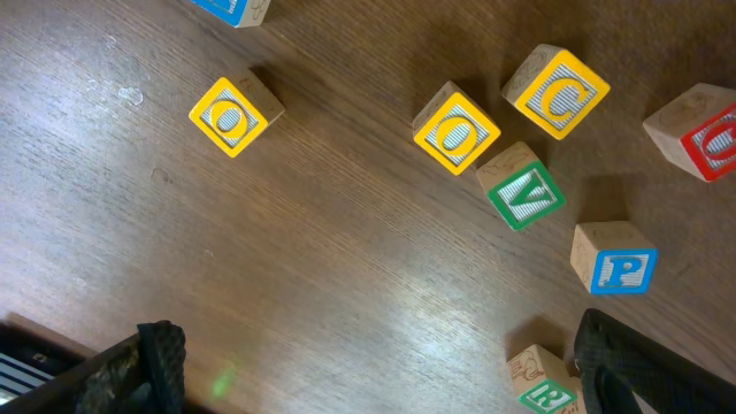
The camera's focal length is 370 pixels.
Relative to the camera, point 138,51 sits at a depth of 20.3 centimetres.
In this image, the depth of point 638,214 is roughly 21.8 centimetres.
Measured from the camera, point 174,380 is 8.4 centimetres away.
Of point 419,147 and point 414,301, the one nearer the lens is point 419,147.
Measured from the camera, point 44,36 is 20.5 centimetres away.
